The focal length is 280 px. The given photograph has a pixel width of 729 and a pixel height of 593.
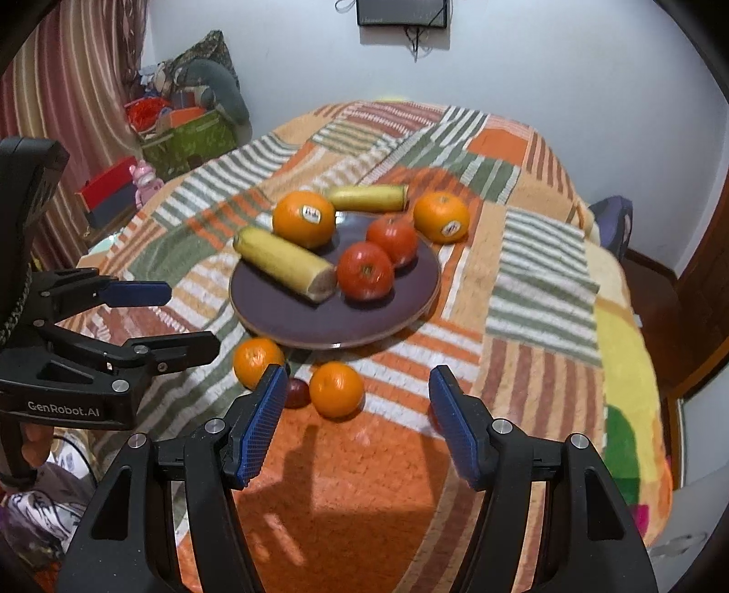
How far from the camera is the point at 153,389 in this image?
17.0cm

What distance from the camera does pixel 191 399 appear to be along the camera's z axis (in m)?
0.167

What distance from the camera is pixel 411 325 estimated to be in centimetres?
21.5

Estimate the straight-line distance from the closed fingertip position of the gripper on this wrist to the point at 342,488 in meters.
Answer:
0.065

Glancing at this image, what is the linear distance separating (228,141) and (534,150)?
5.240 ft

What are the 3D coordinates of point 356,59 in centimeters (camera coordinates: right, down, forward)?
(0.0, -114.4, 96.5)

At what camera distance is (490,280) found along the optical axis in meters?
0.246

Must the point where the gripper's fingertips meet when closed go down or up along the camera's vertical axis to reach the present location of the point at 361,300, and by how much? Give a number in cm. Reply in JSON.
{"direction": "up", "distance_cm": 3.8}

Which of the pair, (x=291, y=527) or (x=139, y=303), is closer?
(x=291, y=527)

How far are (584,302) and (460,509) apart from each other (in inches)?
9.57

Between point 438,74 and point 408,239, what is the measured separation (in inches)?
48.41

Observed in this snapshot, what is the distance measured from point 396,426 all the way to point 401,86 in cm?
139.7

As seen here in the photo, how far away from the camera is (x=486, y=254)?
0.899 ft

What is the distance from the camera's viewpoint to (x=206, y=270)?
272 mm

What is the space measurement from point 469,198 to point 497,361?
0.281m

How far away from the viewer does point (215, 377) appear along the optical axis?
18.7cm

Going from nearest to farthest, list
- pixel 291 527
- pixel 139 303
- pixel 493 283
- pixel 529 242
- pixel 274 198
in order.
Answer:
pixel 291 527 < pixel 139 303 < pixel 493 283 < pixel 529 242 < pixel 274 198

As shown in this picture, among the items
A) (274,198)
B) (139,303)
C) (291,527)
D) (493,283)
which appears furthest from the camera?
(274,198)

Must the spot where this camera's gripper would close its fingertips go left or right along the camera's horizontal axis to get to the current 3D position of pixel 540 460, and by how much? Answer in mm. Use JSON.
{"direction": "right", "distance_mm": 51}

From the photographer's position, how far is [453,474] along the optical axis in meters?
0.139

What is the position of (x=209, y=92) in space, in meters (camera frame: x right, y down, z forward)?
(-0.805, -1.146, 1.063)

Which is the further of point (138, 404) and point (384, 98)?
point (384, 98)

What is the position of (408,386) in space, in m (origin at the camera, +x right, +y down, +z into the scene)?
(0.035, 0.057, 0.183)

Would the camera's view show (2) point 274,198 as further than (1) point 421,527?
Yes

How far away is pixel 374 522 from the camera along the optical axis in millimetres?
115

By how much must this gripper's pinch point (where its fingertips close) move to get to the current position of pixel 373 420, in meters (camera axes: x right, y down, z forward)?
(0.010, 0.038, 0.038)

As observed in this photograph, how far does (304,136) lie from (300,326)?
0.454 metres
